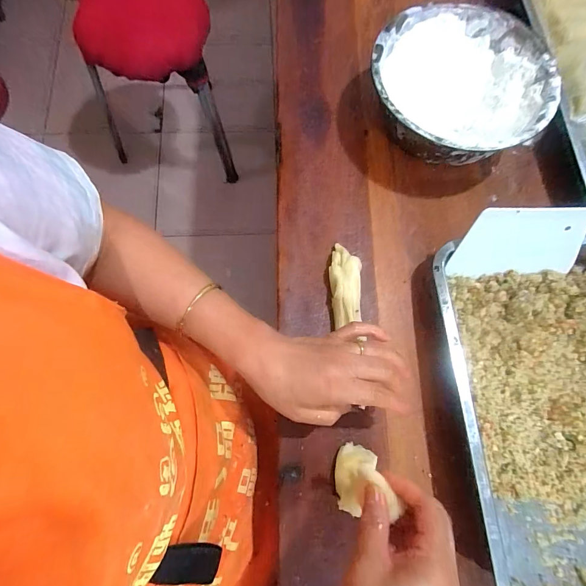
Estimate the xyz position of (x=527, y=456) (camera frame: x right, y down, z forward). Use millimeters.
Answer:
(244, 170, 366)

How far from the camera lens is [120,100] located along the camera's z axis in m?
1.291

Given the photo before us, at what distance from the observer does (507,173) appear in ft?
1.623

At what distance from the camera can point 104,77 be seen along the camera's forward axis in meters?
1.264

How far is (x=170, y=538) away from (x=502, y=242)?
0.449 meters

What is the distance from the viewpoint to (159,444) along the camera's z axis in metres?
0.237

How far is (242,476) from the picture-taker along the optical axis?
0.391m

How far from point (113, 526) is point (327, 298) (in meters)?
0.313

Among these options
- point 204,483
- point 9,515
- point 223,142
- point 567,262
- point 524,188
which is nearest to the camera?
point 9,515

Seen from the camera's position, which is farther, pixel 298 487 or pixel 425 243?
pixel 425 243

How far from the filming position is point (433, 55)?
1.640 ft

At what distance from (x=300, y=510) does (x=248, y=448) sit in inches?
3.43

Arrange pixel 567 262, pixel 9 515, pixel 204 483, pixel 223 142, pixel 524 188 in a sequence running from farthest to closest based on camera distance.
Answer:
pixel 223 142 > pixel 524 188 > pixel 567 262 > pixel 204 483 > pixel 9 515

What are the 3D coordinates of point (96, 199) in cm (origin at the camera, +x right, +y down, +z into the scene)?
(-16.5, -7.8, 29.8)

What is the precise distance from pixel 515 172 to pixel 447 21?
219 millimetres

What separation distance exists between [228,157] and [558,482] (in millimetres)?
1217

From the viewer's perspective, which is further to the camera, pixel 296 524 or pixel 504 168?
pixel 504 168

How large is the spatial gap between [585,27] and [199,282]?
656 millimetres

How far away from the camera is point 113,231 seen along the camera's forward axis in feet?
1.073

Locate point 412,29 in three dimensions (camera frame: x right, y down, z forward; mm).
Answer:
(157, -347, 485)

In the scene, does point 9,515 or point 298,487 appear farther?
point 298,487

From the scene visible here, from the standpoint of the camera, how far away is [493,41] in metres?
0.494

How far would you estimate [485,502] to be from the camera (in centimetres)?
32.2
